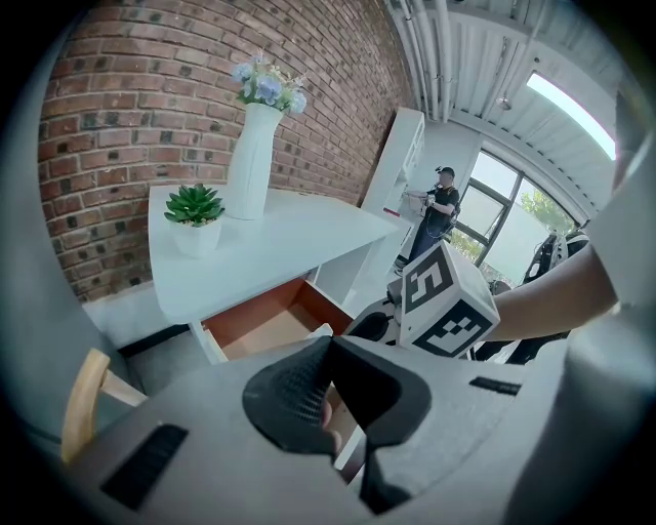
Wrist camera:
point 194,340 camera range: 214 mm
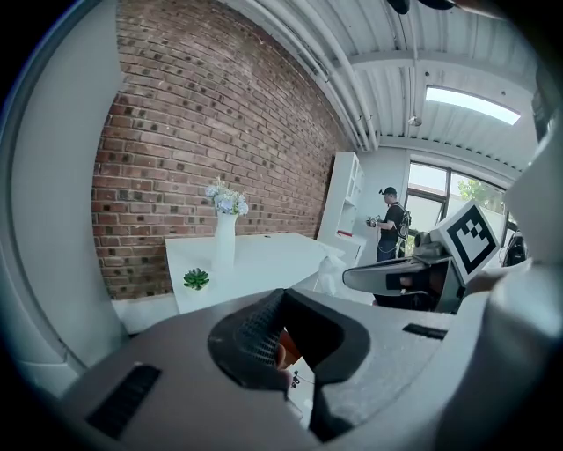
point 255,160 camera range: 937 mm
